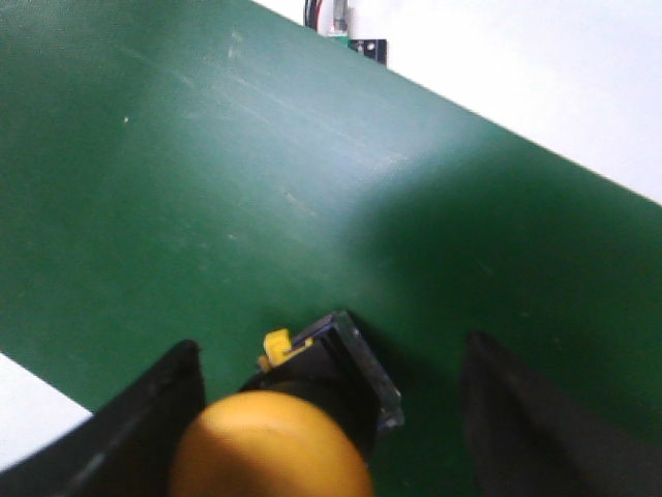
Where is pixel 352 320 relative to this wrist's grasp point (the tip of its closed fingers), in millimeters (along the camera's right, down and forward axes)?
(5, -6, 44)

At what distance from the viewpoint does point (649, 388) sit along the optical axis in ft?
0.48

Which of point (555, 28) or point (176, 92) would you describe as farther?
point (555, 28)

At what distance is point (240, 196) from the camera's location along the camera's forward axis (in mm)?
166

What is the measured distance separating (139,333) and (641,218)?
160 mm

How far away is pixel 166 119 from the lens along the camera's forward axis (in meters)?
0.17

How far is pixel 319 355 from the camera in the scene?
5.25 inches

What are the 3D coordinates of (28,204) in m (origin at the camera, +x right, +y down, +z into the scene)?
(-0.104, -0.011, 0.179)

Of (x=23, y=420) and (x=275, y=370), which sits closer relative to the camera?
(x=275, y=370)

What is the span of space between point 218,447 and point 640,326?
0.12m

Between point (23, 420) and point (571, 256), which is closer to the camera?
point (571, 256)

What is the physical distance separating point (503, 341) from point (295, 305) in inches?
2.55

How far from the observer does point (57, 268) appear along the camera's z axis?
0.18 metres

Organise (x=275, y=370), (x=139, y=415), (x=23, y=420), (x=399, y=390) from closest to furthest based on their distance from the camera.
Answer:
(x=139, y=415) → (x=275, y=370) → (x=399, y=390) → (x=23, y=420)

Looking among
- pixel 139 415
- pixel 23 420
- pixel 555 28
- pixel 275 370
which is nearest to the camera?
pixel 139 415

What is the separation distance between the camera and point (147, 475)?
89 millimetres

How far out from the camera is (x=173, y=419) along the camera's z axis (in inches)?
3.94

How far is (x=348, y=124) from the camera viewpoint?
158mm

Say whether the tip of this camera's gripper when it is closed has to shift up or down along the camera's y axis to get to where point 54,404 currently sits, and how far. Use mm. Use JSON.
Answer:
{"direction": "down", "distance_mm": 54}

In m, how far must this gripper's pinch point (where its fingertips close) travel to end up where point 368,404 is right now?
0.02

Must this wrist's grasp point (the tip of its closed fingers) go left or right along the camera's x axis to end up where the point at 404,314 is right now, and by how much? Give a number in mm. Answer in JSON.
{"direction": "right", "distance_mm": 21}

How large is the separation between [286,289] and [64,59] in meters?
0.11

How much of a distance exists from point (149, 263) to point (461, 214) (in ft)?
0.34

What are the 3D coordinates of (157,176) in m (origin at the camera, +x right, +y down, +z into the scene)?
(-0.057, -0.020, 0.171)

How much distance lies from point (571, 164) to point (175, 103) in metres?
0.12

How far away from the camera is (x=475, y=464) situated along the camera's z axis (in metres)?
0.12

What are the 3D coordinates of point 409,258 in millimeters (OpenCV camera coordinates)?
(25, 7, 157)
